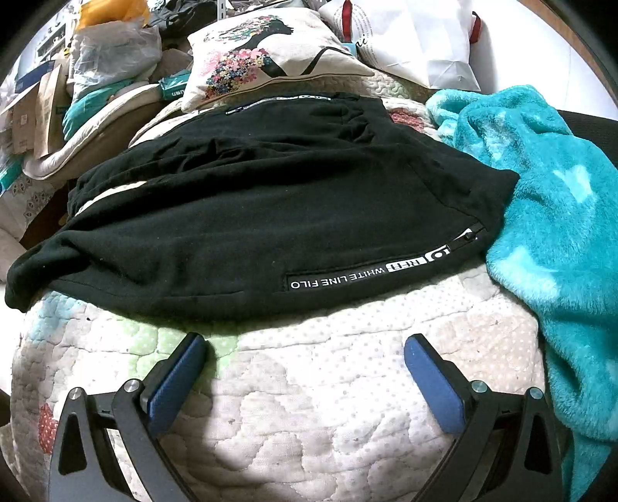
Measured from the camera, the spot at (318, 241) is 14.1 centimeters away.
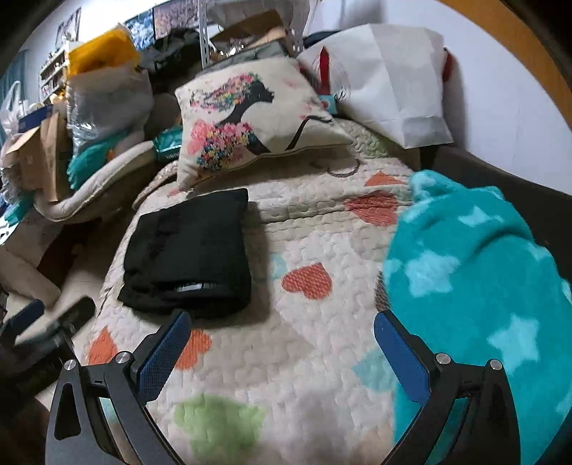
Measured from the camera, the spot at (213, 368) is 20.4 centimeters away.
